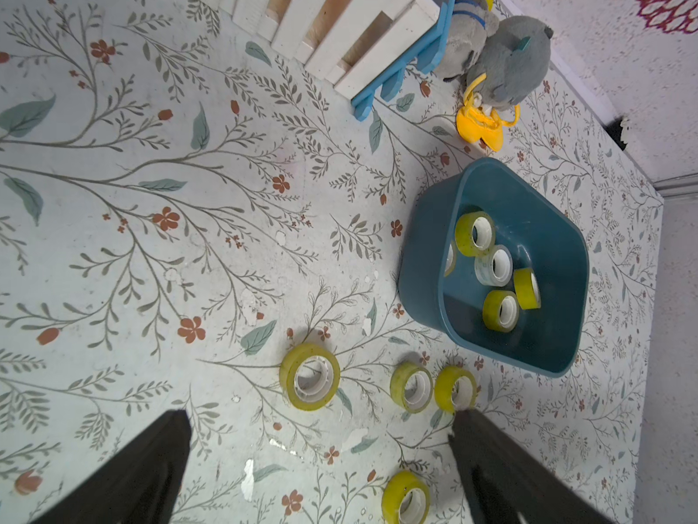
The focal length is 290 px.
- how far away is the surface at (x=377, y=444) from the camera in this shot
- 30.2 cm.
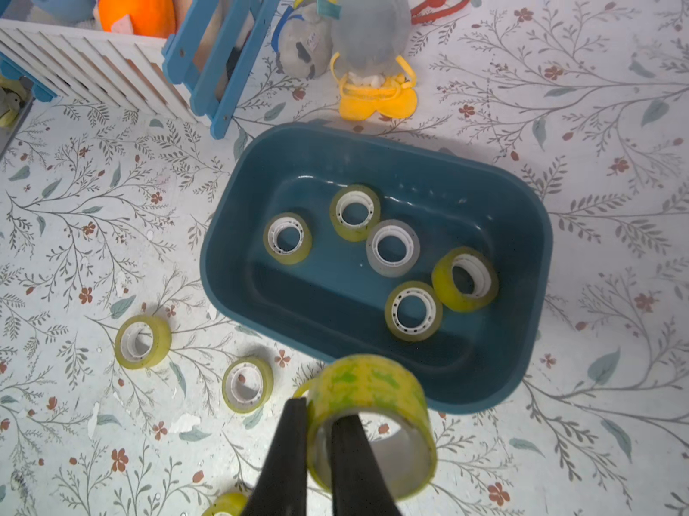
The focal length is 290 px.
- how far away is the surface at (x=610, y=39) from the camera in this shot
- 31.5 cm.
